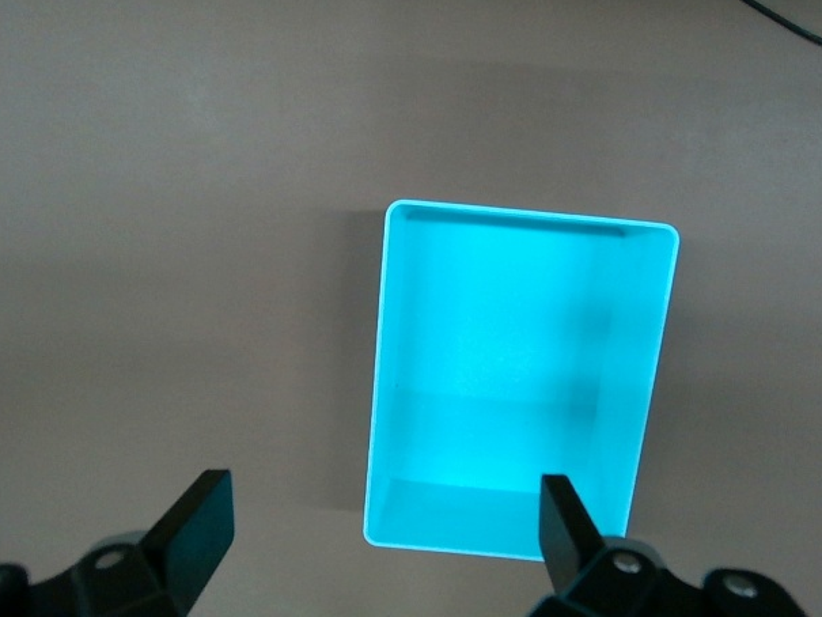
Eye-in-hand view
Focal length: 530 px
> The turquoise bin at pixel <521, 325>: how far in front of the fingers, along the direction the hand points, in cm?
37.7
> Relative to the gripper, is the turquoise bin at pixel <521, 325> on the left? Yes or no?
no
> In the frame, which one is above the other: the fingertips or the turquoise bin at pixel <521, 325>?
the turquoise bin at pixel <521, 325>
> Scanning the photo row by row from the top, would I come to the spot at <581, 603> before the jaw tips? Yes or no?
no
